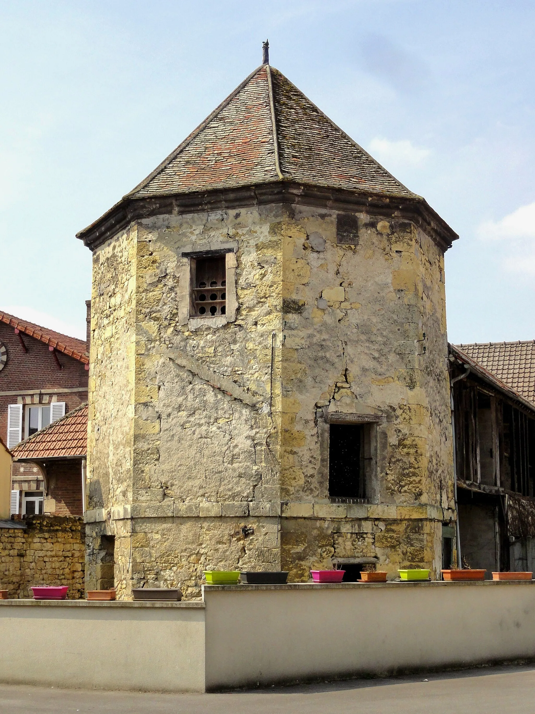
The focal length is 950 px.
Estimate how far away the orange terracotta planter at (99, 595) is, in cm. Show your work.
Opposite edges: (86, 594), (116, 594)
True size ≈ 34.5 cm
Size in the image = 116 - 86 = 30 px
Distance from the camera = focal length * true size / size in the image = 950 * 34.5 / 30 = 1092.5 cm
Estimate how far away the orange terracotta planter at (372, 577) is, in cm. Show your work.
Opposite edges: (360, 576), (386, 576)
True size ≈ 31.7 cm
Size in the image = 386 - 360 = 26 px
Distance from the camera = focal length * true size / size in the image = 950 * 31.7 / 26 = 1158.3 cm
